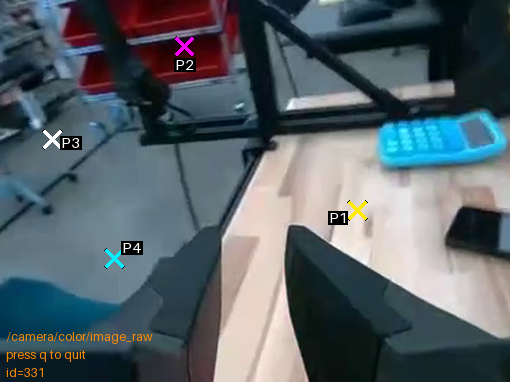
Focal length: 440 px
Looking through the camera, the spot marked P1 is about 1.9 ft away.
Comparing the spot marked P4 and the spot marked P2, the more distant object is the spot marked P2.
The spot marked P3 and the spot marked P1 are 14.1 ft apart.
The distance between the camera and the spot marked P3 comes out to 14.0 ft.
